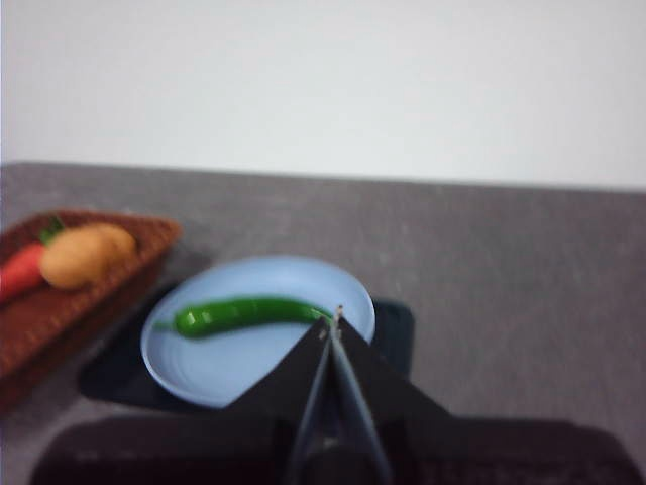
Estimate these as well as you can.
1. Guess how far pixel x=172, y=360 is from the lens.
approximately 38.2cm
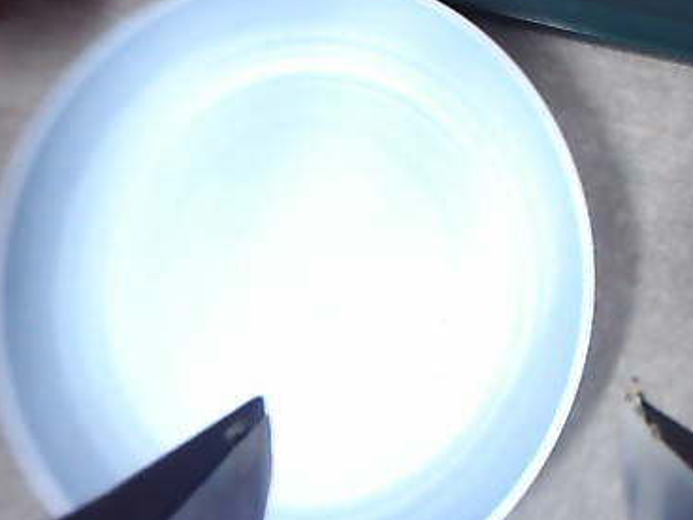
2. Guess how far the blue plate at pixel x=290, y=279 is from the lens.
approximately 28.5cm
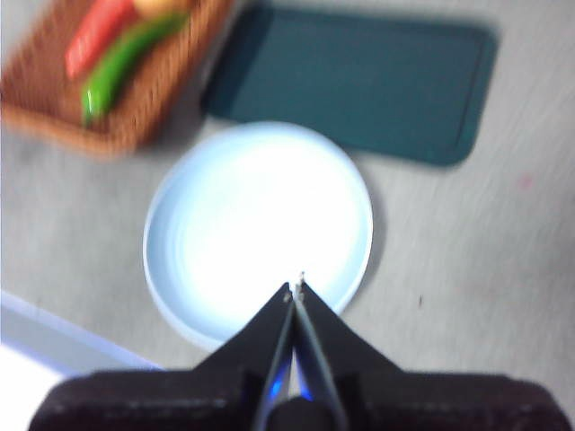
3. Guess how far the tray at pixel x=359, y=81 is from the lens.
approximately 39.0cm
